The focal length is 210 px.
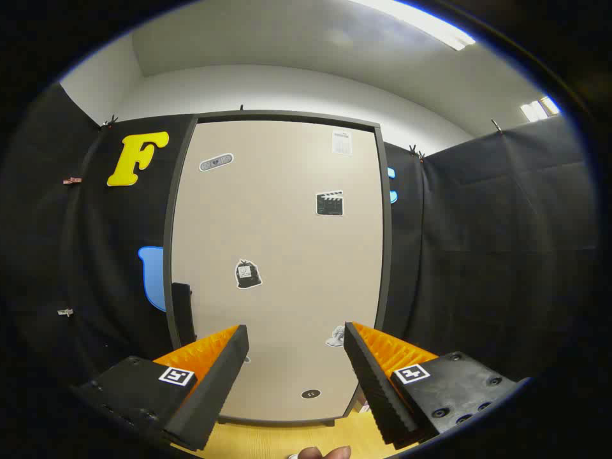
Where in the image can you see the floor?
[278,440]

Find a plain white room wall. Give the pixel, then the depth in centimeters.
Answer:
[267,90], 87.2 centimeters

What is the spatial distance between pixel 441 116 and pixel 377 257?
1.691 m

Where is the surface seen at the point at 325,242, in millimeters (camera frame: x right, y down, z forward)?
(30, 22, 314)

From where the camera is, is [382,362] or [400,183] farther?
[400,183]

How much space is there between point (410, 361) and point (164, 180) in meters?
0.923

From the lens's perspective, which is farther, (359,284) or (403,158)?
(403,158)

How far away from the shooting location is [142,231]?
0.628 m

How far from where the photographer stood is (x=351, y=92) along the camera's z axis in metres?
0.993

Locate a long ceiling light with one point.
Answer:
[425, 22]

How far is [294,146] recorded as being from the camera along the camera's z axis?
1.086ft

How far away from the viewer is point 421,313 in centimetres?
85.9

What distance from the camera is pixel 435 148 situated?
1.071m

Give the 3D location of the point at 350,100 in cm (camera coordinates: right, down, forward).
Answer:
(27.2, -87.1, 98.3)

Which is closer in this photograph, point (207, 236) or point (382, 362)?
point (382, 362)

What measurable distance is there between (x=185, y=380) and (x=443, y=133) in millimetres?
1752

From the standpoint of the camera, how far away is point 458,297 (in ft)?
2.292

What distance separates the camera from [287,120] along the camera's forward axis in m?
0.338

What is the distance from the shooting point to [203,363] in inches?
3.20

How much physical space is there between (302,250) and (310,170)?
0.148m

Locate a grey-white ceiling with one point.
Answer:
(292,38)
